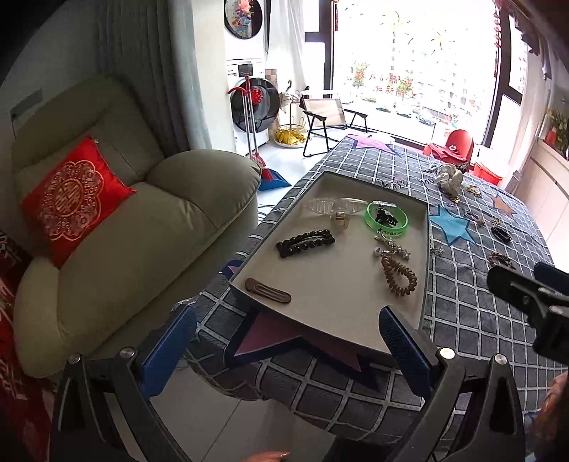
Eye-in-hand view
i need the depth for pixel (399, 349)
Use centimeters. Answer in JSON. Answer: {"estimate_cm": 8.1}
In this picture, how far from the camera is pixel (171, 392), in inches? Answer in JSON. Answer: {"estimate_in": 23.0}
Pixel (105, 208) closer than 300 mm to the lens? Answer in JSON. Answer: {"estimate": false}
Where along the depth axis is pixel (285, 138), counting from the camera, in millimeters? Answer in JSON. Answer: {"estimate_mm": 2033}
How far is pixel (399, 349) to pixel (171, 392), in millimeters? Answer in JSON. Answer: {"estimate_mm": 847}
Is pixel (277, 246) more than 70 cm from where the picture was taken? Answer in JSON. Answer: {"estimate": false}
